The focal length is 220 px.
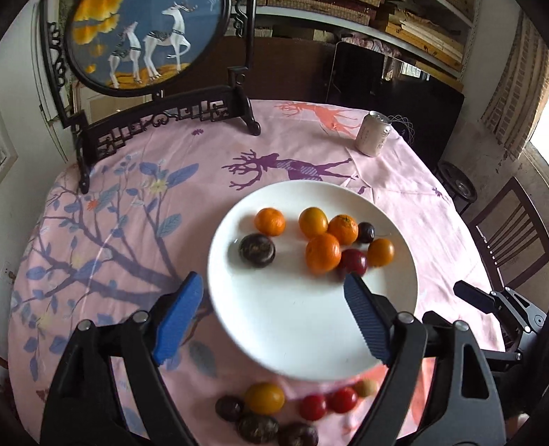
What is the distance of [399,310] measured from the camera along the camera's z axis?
214 millimetres

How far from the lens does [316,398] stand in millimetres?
154

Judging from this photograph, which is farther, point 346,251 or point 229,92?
point 229,92

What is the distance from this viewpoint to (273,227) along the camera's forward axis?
0.824 ft

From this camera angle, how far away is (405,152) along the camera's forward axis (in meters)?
0.453

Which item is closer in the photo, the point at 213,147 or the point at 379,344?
the point at 379,344

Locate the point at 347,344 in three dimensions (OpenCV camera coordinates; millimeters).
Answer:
(80, 134, 201)

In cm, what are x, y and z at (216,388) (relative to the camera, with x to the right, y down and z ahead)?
(-5.8, 16.8, 16.6)

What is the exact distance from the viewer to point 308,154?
15.56 inches

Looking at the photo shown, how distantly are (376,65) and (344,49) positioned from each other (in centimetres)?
18.8

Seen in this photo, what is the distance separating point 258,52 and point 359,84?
527mm

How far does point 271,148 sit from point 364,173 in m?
0.184

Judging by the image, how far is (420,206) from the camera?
1.137 feet

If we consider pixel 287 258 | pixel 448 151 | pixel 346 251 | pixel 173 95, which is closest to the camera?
pixel 346 251

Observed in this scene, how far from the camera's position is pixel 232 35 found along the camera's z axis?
750mm

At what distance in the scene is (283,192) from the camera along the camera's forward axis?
11.46 inches

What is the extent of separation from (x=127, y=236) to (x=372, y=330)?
30.4 centimetres

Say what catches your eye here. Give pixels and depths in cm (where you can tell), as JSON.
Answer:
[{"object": "broad white ceramic plate", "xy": [272, 330], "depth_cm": 20.5}, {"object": "round bench", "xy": [458, 181]}, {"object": "dark purple passion fruit", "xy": [257, 249], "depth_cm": 23.6}]
